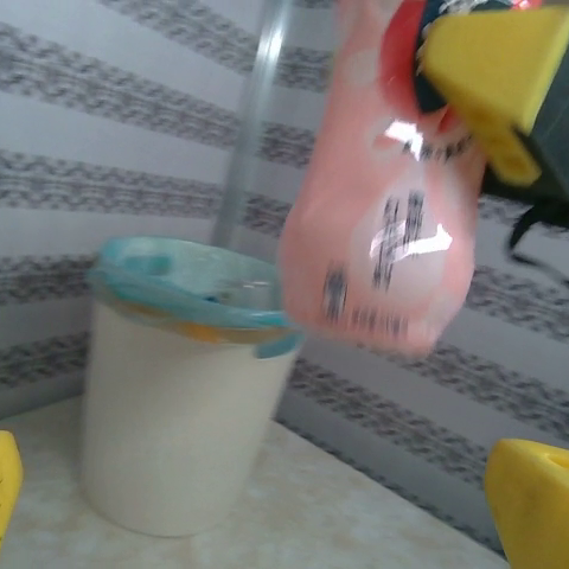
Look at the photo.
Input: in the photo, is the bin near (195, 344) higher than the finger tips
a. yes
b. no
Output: a
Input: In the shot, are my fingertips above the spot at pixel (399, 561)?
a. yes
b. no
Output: a
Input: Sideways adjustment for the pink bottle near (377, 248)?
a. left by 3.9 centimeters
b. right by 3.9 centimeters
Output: b
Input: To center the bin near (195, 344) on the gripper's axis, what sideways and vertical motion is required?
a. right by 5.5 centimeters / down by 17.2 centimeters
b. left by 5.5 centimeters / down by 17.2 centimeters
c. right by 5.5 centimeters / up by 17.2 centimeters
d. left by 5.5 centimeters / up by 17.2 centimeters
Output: b
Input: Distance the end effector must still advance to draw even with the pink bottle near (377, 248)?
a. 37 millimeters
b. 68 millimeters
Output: b
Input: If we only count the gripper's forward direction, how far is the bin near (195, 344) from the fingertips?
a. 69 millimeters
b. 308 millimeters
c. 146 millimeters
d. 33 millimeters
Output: b
